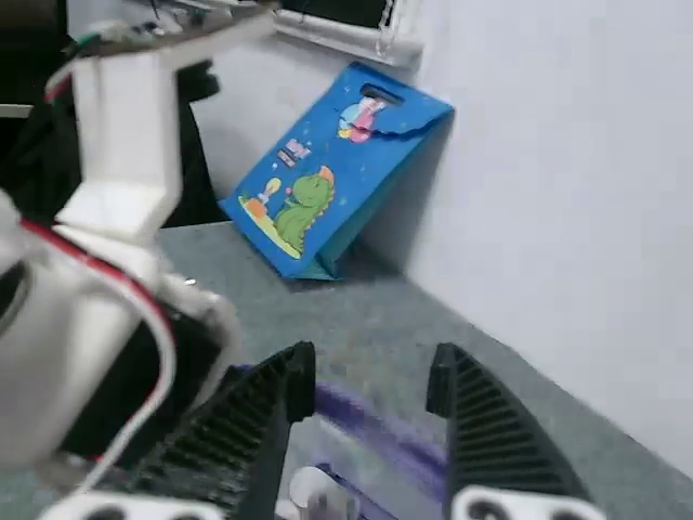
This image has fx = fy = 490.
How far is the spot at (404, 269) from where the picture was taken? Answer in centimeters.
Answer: approximately 63.4 cm
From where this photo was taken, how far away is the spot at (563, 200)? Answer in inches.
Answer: approximately 18.4 in
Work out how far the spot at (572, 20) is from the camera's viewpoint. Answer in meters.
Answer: approximately 0.447 m
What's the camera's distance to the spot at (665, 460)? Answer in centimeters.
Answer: approximately 41.6 cm
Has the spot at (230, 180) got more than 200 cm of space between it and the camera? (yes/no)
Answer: no
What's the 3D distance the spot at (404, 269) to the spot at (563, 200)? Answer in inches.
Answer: approximately 8.9 in
